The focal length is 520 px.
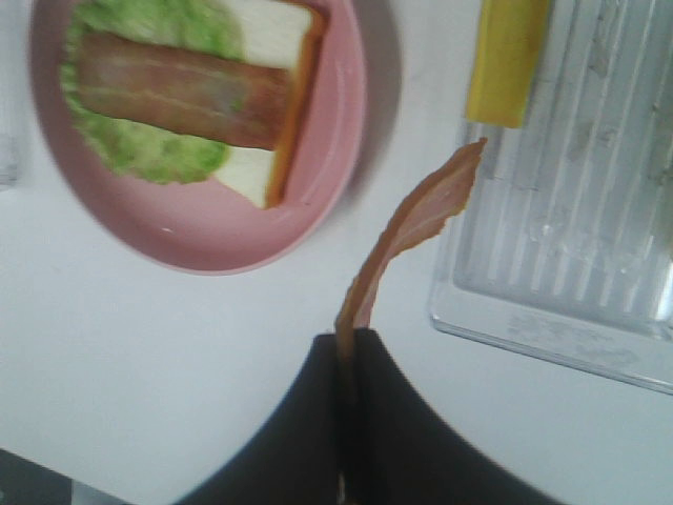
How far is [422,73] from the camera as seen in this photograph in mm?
271

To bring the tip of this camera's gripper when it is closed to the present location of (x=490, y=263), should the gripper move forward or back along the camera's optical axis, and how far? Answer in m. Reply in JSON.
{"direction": "forward", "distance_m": 0.161}

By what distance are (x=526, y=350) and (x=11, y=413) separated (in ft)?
1.305

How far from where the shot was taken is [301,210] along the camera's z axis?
30.1 centimetres

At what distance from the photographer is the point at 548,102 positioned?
25.6 centimetres

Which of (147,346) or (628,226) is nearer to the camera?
(628,226)

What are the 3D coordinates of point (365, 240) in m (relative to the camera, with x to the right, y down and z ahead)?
(0.016, 0.004, 0.301)

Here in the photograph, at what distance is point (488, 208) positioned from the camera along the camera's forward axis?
0.904 feet

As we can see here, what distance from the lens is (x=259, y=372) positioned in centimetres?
34.2

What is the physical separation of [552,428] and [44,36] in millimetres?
359

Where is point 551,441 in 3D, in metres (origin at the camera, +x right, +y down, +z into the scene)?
(0.118, 0.114, 0.292)

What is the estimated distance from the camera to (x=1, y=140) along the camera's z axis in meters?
0.365

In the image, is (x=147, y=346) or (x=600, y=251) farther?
(x=147, y=346)

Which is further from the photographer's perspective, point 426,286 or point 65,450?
point 65,450

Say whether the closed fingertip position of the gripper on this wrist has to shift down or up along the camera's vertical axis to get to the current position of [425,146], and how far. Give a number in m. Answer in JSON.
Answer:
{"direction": "up", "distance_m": 0.077}

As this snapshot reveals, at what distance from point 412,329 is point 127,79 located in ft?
0.693

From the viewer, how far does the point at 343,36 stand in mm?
264

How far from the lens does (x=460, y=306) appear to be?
11.48 inches

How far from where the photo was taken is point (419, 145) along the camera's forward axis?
0.280 metres

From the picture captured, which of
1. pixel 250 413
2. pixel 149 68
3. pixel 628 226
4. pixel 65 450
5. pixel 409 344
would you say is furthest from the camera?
pixel 65 450

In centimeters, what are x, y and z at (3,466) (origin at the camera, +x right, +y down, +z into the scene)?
(-27.9, 19.5, 44.3)

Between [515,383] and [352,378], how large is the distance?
22.0 cm

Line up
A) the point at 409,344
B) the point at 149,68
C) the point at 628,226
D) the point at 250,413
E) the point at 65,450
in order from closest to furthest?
the point at 628,226, the point at 149,68, the point at 409,344, the point at 250,413, the point at 65,450

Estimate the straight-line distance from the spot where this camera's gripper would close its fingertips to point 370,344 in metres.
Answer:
0.015

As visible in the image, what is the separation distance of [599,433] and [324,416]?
25.7 centimetres

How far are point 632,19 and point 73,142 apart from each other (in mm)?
305

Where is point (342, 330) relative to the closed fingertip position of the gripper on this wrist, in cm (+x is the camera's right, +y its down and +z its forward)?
(0.1, -1.0, -0.4)
